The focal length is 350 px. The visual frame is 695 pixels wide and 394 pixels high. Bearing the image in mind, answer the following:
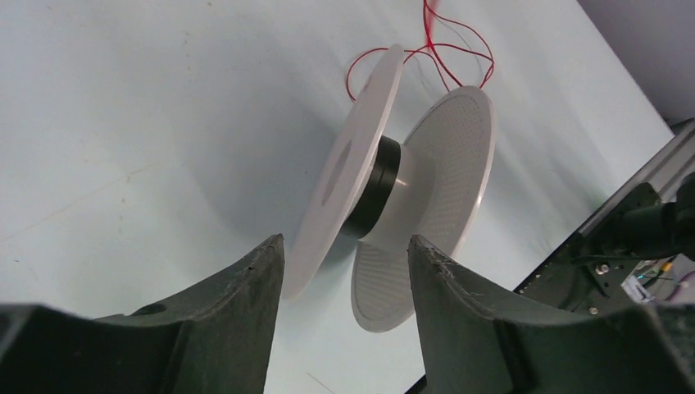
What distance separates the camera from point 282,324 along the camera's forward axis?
1.055 ft

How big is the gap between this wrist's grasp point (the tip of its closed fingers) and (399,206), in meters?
0.09

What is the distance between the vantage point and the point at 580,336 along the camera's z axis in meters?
0.04

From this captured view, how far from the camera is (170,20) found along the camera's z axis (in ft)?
1.20

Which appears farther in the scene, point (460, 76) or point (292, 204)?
point (460, 76)

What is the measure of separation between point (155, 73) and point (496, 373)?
39.1cm

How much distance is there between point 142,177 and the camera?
1.042ft

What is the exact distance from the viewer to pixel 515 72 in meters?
0.51

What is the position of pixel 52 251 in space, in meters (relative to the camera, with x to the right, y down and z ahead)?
(-0.241, 0.044, 0.282)

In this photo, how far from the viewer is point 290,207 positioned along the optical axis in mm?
353

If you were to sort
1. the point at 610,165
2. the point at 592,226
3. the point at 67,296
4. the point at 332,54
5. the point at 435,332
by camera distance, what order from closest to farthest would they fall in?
the point at 435,332
the point at 67,296
the point at 332,54
the point at 592,226
the point at 610,165

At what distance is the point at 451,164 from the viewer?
21.7cm

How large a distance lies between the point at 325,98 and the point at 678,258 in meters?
0.54

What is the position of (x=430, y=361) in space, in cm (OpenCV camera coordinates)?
(2.5, 5.1, 10.8)

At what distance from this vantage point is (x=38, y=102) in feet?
1.01

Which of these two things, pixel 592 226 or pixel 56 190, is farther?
pixel 592 226

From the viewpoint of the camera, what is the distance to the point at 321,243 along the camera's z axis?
0.616 ft

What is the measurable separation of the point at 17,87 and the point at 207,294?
0.36 metres

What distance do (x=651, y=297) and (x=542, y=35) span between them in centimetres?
40.9

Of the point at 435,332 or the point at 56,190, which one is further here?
the point at 56,190

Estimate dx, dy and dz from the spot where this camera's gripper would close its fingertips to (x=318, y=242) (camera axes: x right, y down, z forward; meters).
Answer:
(-0.016, 0.006, 0.048)

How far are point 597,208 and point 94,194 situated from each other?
59.4 centimetres

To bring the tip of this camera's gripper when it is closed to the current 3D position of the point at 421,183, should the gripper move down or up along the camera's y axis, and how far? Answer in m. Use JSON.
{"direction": "up", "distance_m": 0.028}

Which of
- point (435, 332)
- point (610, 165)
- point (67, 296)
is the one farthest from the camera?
point (610, 165)

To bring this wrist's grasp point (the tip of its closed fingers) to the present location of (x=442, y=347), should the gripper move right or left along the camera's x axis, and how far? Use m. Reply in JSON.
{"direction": "right", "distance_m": 0.027}

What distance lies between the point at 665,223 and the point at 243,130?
1.617 feet

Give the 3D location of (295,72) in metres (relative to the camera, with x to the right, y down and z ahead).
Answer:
(-0.061, -0.140, 0.396)
